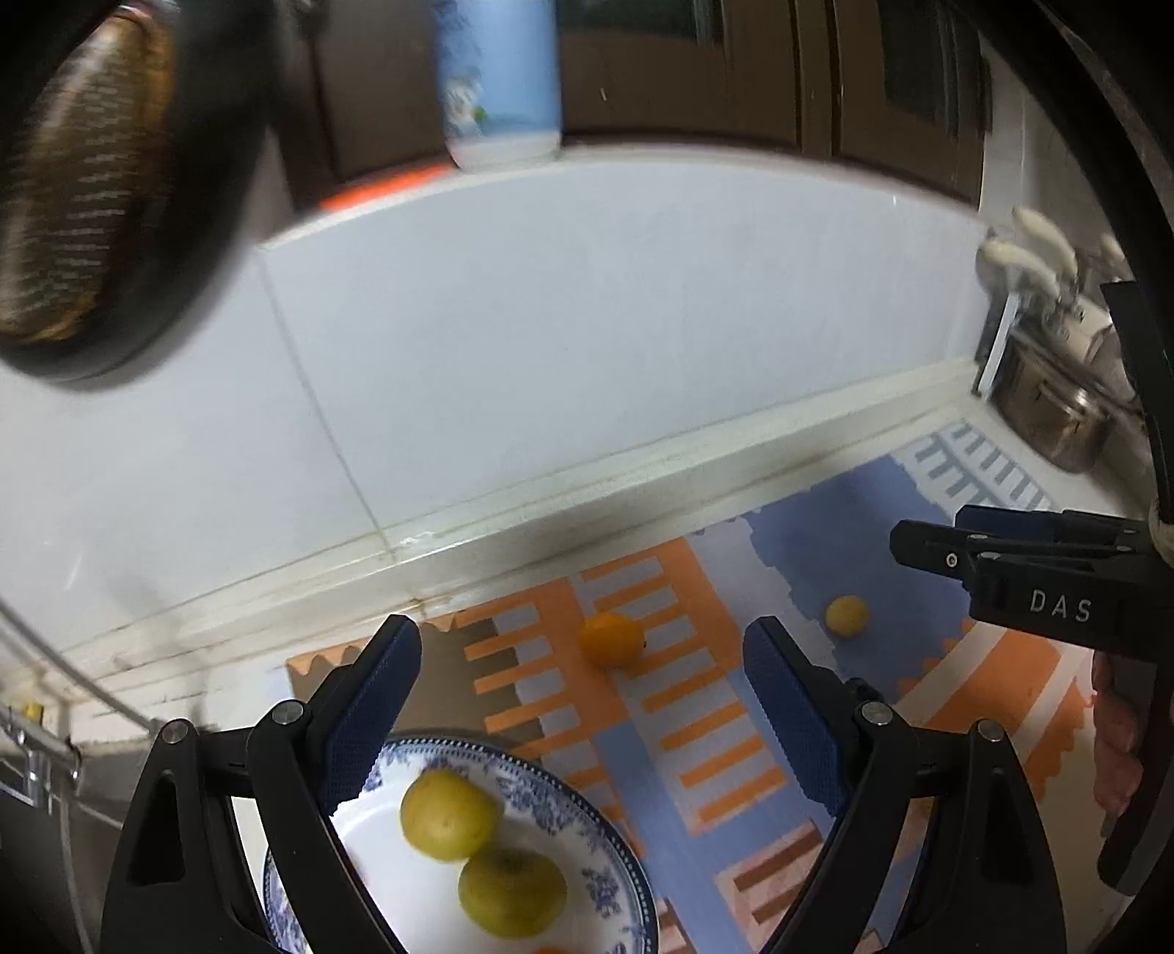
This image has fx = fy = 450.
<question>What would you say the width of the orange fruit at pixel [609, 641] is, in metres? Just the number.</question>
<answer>0.038</answer>
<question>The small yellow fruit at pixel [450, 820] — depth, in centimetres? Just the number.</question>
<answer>15.9</answer>
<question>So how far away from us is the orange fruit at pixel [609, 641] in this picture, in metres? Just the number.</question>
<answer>0.243</answer>
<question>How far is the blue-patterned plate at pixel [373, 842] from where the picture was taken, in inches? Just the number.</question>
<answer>6.9</answer>
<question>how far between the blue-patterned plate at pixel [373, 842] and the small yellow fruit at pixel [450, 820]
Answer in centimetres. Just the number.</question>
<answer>7.4</answer>
